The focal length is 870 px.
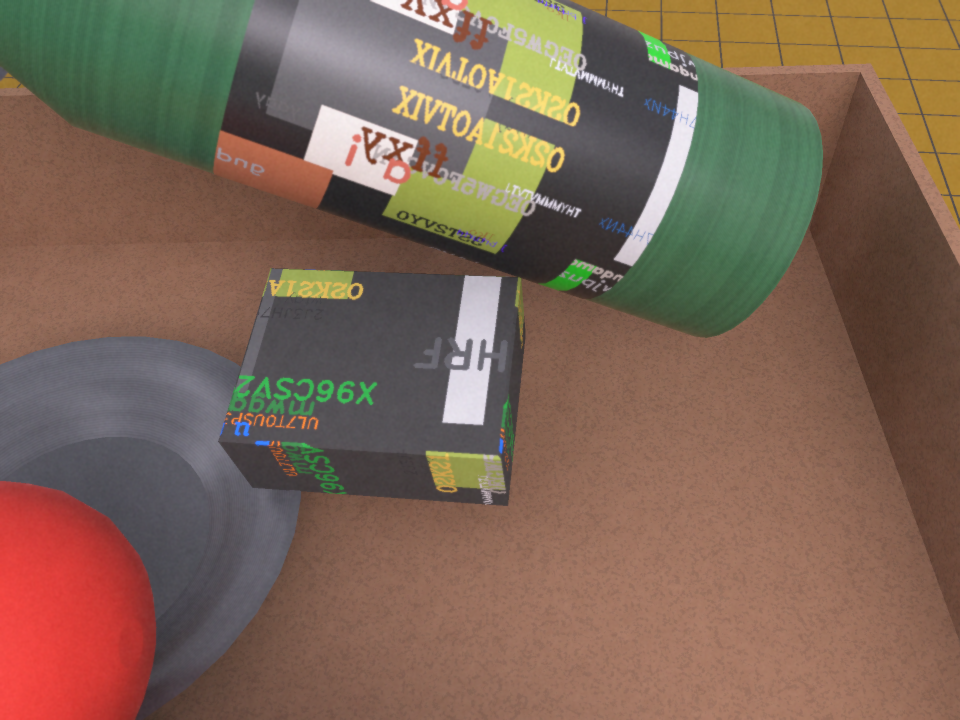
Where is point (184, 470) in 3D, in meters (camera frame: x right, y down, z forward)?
(-0.098, 0.037, 0.289)

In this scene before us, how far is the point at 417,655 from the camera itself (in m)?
0.25

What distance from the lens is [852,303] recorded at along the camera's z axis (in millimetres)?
318

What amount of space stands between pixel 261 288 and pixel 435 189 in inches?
6.08

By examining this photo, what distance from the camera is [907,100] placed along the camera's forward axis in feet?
1.39

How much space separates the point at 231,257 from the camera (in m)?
0.36

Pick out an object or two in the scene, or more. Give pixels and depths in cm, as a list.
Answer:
- box (381, 386): 24.4 cm

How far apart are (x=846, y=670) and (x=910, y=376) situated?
0.305 ft

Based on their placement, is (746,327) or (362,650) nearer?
(362,650)

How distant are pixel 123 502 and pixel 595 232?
174 millimetres

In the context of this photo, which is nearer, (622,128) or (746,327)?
(622,128)

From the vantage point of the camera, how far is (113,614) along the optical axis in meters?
0.19

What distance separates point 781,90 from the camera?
31.3cm

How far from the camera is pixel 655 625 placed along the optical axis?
0.25m

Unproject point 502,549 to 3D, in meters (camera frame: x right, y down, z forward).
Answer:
(0.007, 0.059, 0.270)

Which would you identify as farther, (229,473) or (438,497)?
(229,473)

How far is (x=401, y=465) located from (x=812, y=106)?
0.667 ft

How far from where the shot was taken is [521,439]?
29.7 centimetres
